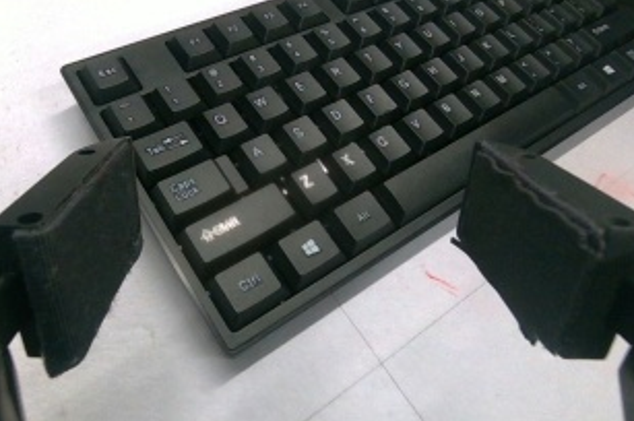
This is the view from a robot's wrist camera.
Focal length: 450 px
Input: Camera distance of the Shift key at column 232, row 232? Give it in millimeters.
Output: 147 millimeters.
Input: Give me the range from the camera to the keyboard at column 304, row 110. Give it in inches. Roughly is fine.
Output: 7 inches.
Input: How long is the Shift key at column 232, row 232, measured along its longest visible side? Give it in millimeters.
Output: 38 millimeters.
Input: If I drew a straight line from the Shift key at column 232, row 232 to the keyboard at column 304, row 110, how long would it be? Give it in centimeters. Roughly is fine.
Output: 6 centimeters.
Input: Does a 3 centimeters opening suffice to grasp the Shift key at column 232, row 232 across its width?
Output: Yes.
